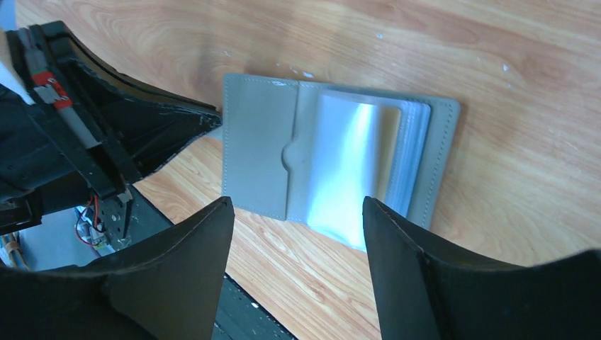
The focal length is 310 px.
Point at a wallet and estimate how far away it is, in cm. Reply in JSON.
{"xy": [330, 144], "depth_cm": 19.1}
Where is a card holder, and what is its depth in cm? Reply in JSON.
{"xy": [270, 104], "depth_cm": 21.0}
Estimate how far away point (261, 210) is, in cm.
23.5
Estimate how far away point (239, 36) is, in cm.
23.7
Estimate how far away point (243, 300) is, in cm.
29.9
